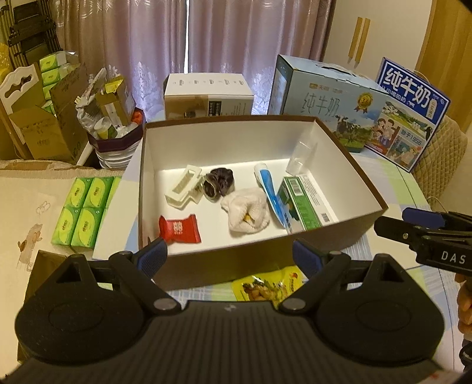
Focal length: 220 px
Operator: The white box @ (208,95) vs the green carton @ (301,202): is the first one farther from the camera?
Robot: yes
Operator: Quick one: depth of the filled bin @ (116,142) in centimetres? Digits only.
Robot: 86.0
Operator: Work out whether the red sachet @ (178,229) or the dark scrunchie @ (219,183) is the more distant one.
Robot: dark scrunchie
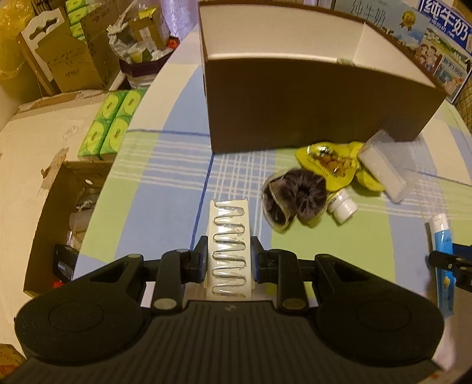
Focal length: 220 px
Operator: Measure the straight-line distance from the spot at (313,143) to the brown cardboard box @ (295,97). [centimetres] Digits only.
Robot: 8.5
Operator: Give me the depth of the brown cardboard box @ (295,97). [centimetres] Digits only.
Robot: 18.9
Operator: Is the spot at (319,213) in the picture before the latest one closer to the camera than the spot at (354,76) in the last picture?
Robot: no
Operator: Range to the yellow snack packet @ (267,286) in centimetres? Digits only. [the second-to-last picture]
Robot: 29.2
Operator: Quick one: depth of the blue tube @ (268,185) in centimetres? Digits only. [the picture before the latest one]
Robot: 39.4
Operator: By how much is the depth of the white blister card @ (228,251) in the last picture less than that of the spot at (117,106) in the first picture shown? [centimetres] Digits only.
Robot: 67.3
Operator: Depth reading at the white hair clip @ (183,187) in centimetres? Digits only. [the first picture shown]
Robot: 38.5
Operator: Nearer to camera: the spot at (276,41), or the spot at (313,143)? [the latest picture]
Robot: spot at (313,143)
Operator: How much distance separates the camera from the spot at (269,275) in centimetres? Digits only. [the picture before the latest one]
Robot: 30.9
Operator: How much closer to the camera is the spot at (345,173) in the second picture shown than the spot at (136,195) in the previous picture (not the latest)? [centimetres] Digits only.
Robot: 17.8
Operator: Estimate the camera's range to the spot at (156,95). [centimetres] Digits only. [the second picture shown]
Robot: 30.8
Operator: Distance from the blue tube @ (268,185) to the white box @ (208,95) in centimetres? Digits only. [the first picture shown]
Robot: 20.9
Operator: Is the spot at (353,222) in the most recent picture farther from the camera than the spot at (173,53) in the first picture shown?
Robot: no
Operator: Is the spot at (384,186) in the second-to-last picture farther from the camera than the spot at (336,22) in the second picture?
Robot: yes
